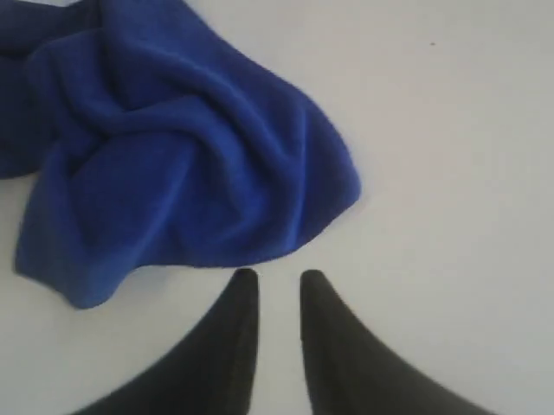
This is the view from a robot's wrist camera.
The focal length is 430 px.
**Question:** In which lateral direction, left or right, does the towel near (191, 165) sit relative to the gripper? Format: JSON
**Answer:** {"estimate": "left"}

**Question:** Along the gripper's pointing direction, how far is the fingertip plane from the towel near (191, 165), in cm? Format: JSON
**Answer:** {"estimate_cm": 14.1}

